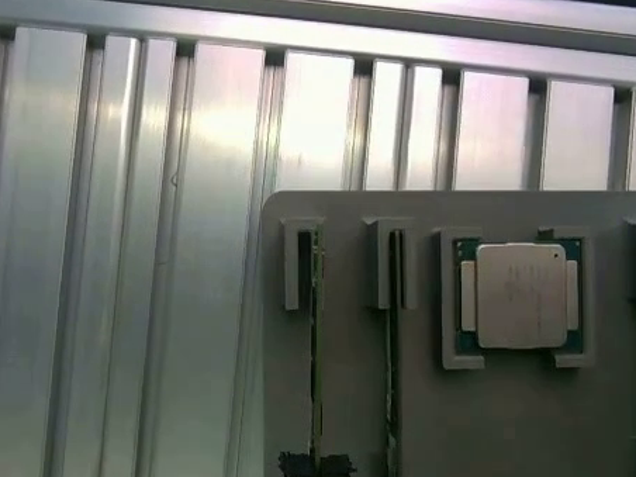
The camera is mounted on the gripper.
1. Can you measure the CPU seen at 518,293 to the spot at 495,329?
0.018 m.
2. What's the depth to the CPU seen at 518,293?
0.229 m.
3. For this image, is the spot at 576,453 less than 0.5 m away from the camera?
Yes.
